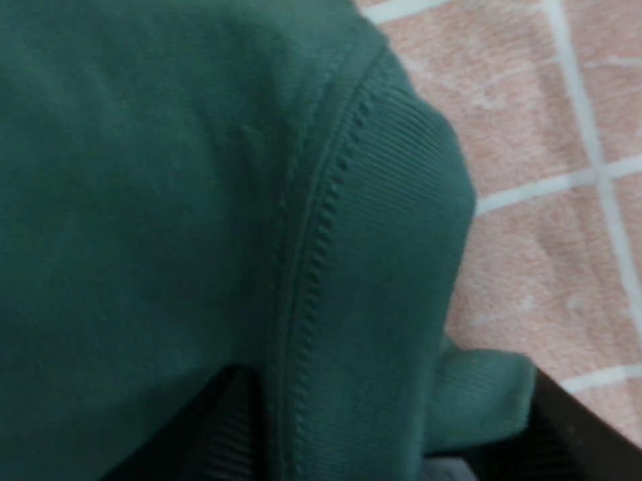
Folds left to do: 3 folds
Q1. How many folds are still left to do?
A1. There are 3 folds left to do.

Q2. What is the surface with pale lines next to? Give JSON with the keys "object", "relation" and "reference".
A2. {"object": "pinkish surface with pale lines", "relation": "next to", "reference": "green item"}

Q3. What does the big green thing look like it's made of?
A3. Stitched fabric

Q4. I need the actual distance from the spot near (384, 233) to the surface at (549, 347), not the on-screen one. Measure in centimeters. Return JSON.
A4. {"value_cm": 5.6}

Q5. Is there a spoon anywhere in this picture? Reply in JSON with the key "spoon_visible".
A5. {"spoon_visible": false}

